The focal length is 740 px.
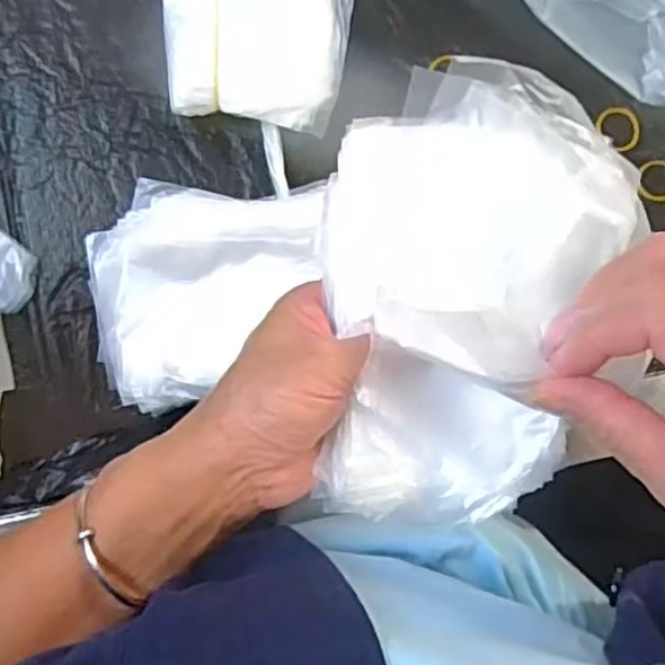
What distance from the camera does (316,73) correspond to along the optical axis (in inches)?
15.68

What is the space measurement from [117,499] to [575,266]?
19.4cm

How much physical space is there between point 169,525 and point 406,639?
10.2 centimetres

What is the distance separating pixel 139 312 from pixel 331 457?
13.5cm

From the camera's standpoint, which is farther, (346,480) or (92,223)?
(92,223)

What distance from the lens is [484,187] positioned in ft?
0.92

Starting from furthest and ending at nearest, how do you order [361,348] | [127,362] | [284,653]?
[127,362]
[361,348]
[284,653]

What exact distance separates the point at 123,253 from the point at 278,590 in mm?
195

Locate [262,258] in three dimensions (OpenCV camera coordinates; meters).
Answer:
(-0.036, -0.038, 0.380)

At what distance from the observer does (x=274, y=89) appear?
0.39 metres

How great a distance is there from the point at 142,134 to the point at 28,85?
2.62 inches

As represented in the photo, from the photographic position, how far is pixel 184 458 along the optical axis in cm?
28.1

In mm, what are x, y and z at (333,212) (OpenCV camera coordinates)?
(0, -49, 299)

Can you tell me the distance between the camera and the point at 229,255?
1.236ft

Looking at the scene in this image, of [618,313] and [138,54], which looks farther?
[138,54]

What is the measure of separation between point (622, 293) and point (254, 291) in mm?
198

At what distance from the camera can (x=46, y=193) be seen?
1.332 ft

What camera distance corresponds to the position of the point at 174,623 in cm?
22.5

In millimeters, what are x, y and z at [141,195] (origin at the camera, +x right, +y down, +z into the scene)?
(-105, -75, 404)

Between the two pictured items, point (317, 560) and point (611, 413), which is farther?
point (317, 560)

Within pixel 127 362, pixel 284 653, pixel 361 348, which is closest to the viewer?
pixel 284 653

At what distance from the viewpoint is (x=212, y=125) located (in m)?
0.42

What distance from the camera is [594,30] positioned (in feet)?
1.43
